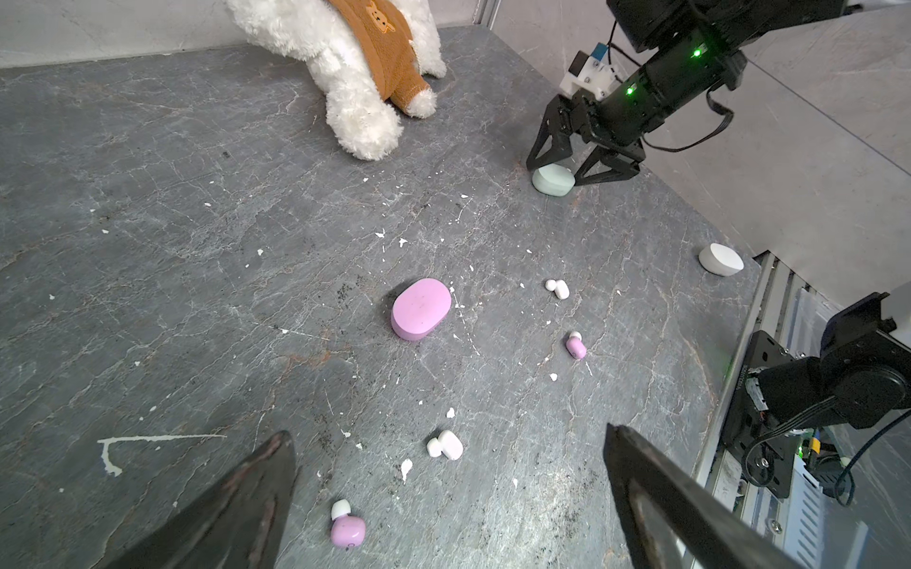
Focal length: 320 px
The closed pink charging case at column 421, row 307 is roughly 4.2 centimeters across.
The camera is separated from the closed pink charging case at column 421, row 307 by 28.5 centimeters.
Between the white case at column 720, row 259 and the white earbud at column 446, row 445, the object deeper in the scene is the white case.
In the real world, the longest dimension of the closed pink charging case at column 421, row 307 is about 6.2 centimeters.
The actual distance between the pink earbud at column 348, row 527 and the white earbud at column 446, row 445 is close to 8.0 centimeters.
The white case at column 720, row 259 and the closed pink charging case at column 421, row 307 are 46.4 centimeters apart.
